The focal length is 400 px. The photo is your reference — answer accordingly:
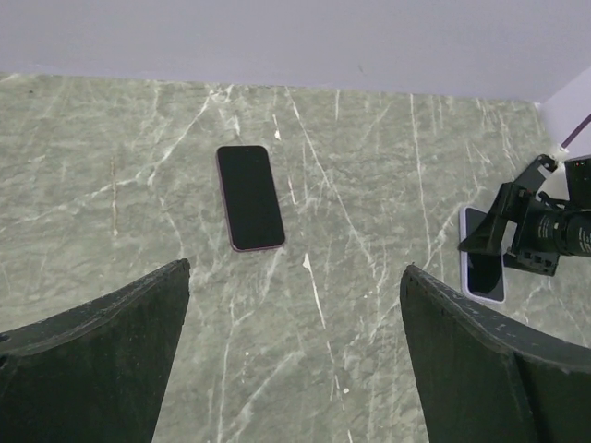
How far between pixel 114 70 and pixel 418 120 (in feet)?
1.589

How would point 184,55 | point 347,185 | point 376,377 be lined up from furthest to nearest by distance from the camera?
point 347,185, point 184,55, point 376,377

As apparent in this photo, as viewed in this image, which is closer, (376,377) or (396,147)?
(376,377)

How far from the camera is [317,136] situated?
1.991 ft

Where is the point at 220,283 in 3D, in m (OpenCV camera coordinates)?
(-0.089, 0.074, 0.476)

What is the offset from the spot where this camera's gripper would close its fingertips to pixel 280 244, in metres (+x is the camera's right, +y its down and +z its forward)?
(-0.019, 0.011, 0.365)

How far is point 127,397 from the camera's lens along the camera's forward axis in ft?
0.332

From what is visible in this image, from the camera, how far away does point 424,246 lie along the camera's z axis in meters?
0.592

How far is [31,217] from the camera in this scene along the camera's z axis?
0.439m

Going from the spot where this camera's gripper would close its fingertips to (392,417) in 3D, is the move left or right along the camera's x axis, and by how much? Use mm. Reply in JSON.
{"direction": "right", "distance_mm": 119}

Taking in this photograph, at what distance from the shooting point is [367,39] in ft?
1.877

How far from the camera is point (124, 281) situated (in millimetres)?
444

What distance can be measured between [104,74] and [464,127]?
23.48 inches

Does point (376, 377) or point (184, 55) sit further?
point (184, 55)

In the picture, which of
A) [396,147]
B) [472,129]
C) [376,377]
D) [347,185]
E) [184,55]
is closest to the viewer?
[376,377]

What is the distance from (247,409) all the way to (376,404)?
0.520ft

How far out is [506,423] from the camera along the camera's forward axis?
0.067 meters

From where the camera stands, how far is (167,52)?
51.9 cm

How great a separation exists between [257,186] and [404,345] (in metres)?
0.286

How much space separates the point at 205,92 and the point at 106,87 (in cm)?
12.7

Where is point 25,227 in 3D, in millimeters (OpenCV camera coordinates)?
(-289, 6, 433)

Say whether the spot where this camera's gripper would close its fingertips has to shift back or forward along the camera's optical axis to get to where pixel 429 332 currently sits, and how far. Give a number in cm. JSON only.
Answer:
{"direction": "back", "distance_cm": 3.9}

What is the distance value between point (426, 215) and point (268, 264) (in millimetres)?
271

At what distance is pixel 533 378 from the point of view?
59mm

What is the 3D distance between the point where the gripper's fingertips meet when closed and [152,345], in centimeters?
5.5

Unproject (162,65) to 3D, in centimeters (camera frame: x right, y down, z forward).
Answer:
(-17.7, -20.8, 53.8)

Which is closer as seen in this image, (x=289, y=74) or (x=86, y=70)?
(x=86, y=70)
